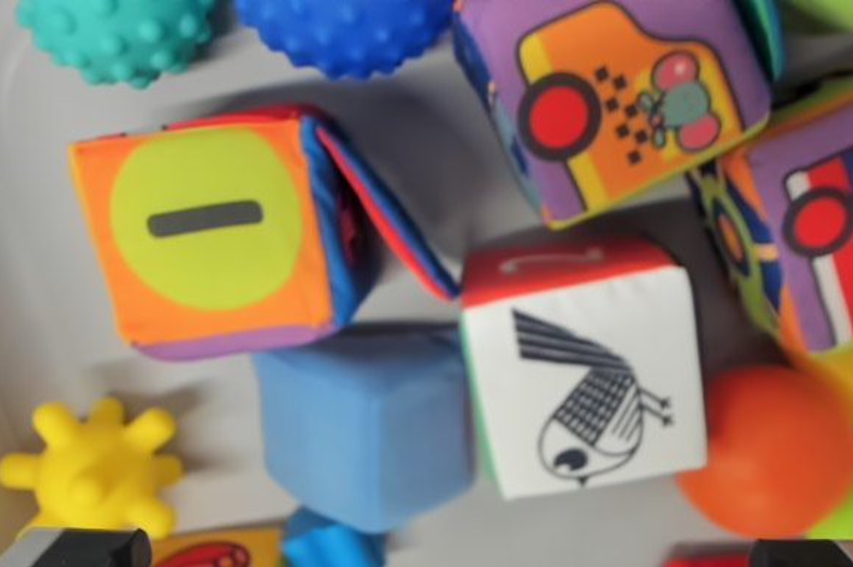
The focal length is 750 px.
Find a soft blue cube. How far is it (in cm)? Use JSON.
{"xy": [367, 412], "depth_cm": 30.0}
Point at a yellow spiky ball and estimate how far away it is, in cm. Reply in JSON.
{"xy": [98, 476], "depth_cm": 30.8}
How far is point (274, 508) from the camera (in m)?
0.371
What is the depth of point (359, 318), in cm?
34.0
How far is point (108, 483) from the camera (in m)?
0.310
